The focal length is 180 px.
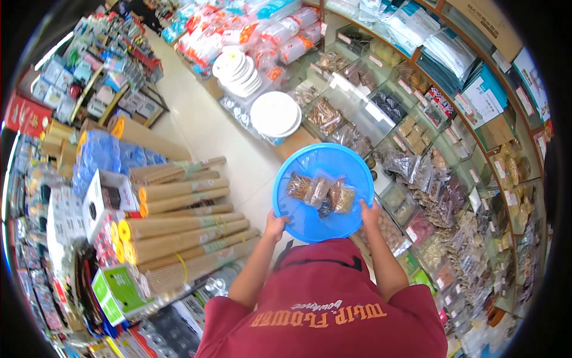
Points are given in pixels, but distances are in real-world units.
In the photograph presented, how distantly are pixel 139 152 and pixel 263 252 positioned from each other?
1.157m

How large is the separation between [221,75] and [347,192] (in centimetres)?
74.2

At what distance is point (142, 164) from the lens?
984 millimetres

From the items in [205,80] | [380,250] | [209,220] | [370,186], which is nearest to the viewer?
[380,250]

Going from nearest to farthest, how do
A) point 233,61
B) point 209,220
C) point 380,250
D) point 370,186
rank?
point 380,250 → point 370,186 → point 233,61 → point 209,220

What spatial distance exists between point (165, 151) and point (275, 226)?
150.3cm

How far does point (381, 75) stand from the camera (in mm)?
754

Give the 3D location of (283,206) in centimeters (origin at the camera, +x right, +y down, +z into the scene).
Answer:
(2.0, 8.7, 69.1)

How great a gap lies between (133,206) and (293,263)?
929 millimetres

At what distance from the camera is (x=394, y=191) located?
77.1 cm

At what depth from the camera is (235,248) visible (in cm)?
111.3

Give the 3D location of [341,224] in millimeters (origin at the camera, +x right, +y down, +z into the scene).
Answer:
(240, 157, 657)

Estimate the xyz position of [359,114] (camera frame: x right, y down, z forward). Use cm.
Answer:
(41.0, -35.0, 81.3)

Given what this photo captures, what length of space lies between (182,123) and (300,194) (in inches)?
83.47

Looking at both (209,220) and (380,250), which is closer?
(380,250)

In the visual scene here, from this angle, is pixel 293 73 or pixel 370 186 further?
pixel 293 73

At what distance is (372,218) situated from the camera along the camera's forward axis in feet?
1.816

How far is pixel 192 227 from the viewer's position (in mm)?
839

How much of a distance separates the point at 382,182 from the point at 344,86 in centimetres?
54.0

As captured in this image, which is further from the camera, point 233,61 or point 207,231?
point 207,231

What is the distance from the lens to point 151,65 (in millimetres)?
2136

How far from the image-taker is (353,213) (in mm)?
655

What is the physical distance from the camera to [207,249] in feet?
2.925
